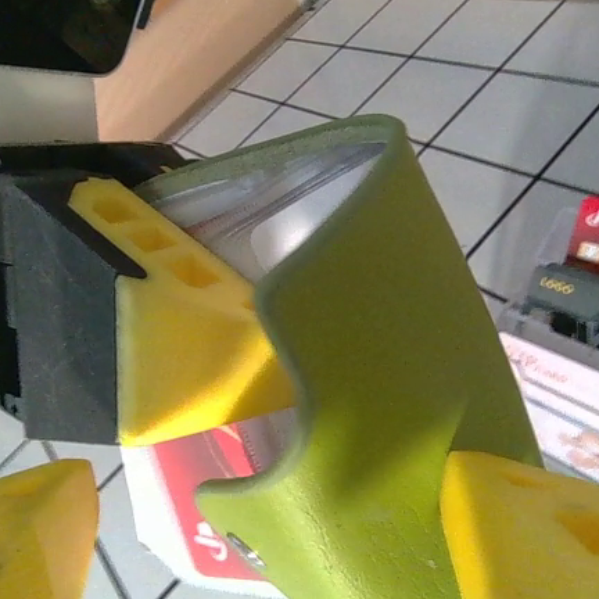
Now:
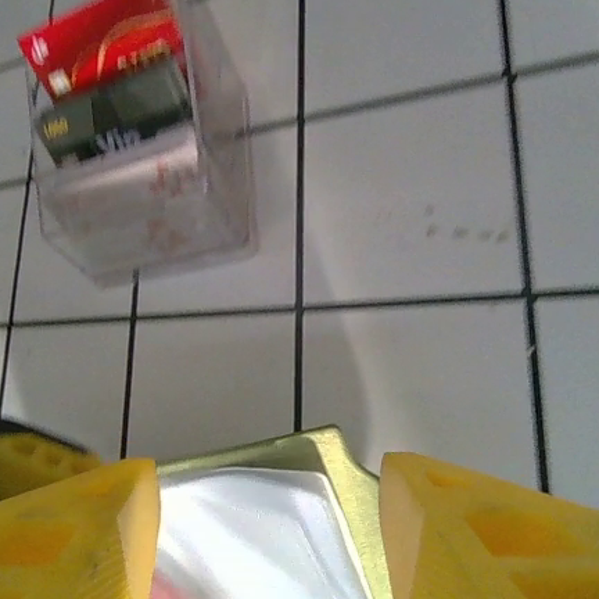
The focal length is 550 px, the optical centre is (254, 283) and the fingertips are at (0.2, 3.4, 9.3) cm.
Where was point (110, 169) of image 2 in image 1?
[577, 362]
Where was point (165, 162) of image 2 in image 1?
out of view
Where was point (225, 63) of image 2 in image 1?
out of view
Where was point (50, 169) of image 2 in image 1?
[515, 307]
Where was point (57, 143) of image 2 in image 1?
[544, 296]
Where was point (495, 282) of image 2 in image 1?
out of view
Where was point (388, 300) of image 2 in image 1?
out of view
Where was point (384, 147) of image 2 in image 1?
out of view
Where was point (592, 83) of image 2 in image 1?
out of view
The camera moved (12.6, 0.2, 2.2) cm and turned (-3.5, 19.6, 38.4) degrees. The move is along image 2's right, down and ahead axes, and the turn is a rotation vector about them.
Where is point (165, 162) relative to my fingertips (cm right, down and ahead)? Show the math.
In image 1: out of view, so can't triangulate
Depth by eye ≈ 25.4 cm
Right of the camera = (x − centre x) × depth ÷ focal length = (165 − 254) × 25.4 ÷ 550 = -4.1 cm
Down from the camera = (y − centre y) × depth ÷ focal length = (162 − 283) × 25.4 ÷ 550 = -5.6 cm
From the fingertips = (right, down, depth) − fingertips = (-4.1, -5.6, 25.4) − (0.2, 3.4, 9.3) = (-4.3, -9.0, 16.1) cm
If I closed now, would that point be between the fingertips? no
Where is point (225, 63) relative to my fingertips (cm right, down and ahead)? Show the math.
In image 1: out of view, so can't triangulate
Depth by eye ≈ 29.4 cm
Right of the camera = (x − centre x) × depth ÷ focal length = (225 − 254) × 29.4 ÷ 550 = -1.6 cm
Down from the camera = (y − centre y) × depth ÷ focal length = (63 − 283) × 29.4 ÷ 550 = -11.8 cm
From the fingertips = (right, down, depth) − fingertips = (-1.6, -11.8, 29.4) − (0.2, 3.4, 9.3) = (-1.8, -15.2, 20.1) cm
If I closed now, would that point be between the fingertips? no
